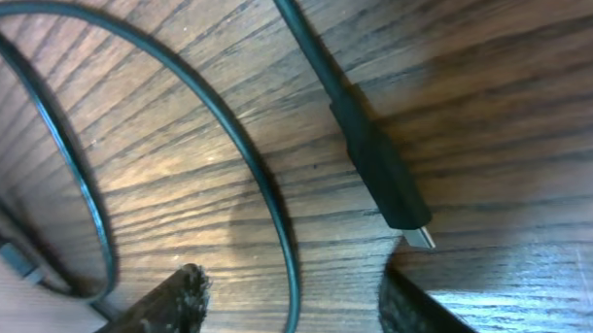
further back: the spot at [177, 255] or the spot at [199, 89]:
the spot at [177, 255]
straight-line distance the spot at [177, 255] to the spot at [145, 235]:
1.7cm
the spot at [122, 274] camera distance:
15.8cm
the spot at [145, 235] depth (from camera):
13.6cm
the spot at [36, 171] range from camera:
14.7cm
the spot at [88, 72] distance from lens:
10.8cm
the spot at [543, 185] observed depth:
7.1cm
true distance the spot at [122, 274] to the spot at [36, 171]:
6.4cm
